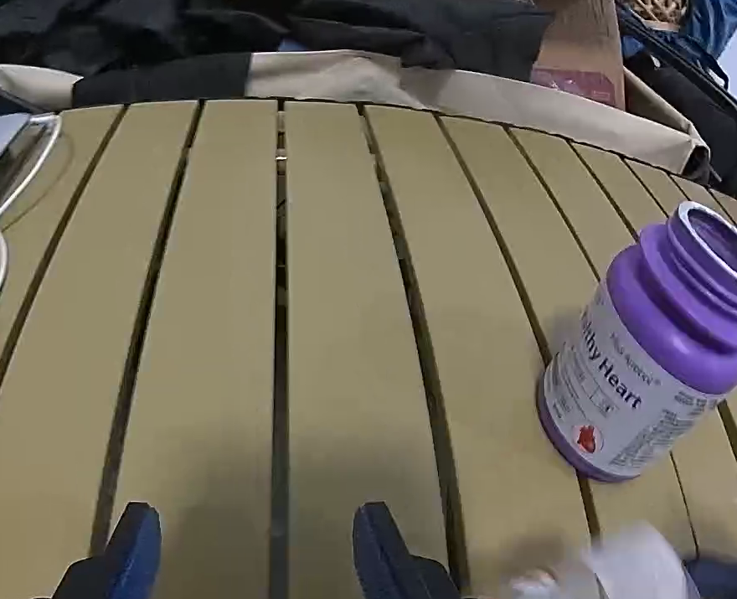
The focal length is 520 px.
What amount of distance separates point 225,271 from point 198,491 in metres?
0.104

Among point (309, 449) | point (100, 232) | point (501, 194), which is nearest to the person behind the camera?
point (309, 449)

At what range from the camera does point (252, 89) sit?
38.1 cm

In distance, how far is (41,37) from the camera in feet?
1.234

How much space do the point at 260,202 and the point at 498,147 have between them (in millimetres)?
187

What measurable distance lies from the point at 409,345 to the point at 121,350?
11.6cm

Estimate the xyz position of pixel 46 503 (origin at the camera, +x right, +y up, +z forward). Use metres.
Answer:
(-0.105, -0.066, 0.136)

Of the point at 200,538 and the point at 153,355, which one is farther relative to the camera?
the point at 153,355

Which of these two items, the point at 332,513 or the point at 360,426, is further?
the point at 360,426

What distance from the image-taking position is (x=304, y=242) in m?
0.245

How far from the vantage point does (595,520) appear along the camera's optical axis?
0.557 ft

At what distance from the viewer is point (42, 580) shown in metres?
0.118

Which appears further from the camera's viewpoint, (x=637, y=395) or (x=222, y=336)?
(x=222, y=336)

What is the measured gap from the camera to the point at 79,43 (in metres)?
0.407

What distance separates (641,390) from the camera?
0.478 feet

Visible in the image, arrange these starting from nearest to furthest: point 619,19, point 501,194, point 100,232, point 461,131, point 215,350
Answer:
1. point 215,350
2. point 100,232
3. point 501,194
4. point 461,131
5. point 619,19

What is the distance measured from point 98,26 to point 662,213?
0.516m

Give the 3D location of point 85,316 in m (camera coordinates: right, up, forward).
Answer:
(-0.118, -0.004, 0.194)

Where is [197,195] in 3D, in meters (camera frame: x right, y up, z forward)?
(-0.088, 0.057, 0.262)

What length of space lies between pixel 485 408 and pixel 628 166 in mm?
314

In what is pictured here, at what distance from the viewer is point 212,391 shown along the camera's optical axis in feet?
0.589

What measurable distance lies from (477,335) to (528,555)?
9.6cm

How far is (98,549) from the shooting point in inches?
5.13
